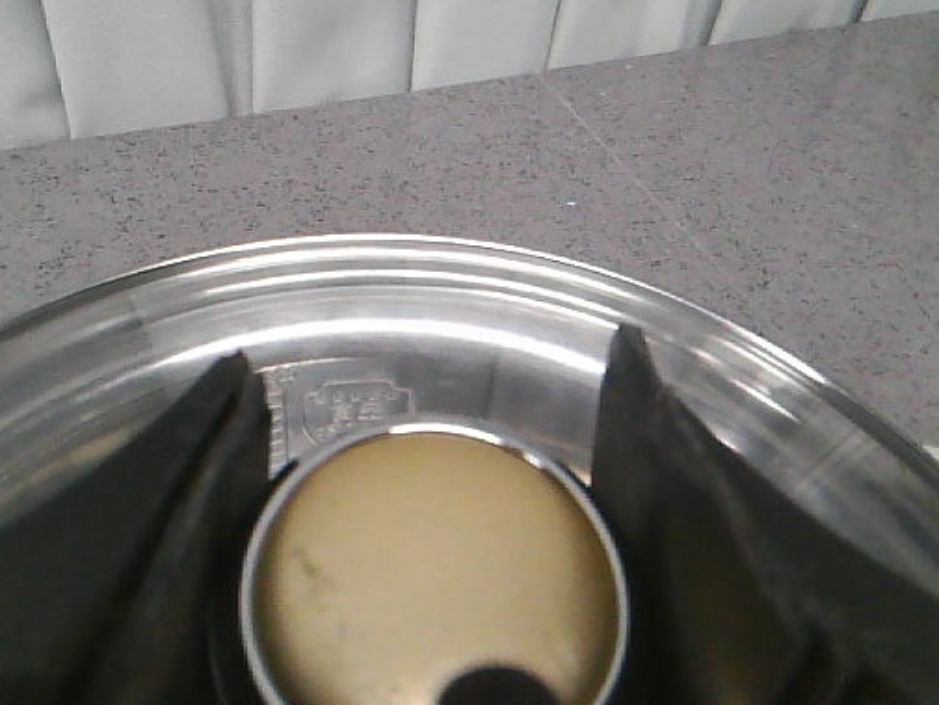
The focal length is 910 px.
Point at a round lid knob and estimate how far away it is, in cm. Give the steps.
Pixel: (432, 566)
Edge pixels: (242, 567), (623, 567)
Span in pixels = 623 - 242 = 381 px
True span ≈ 4.0 cm
Distance from the camera = focal length × true span / span in pixels = 910 × 4.0 / 381 = 9.6 cm
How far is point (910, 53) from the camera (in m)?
0.644
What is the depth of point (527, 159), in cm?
50.0
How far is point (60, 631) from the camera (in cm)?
6.4
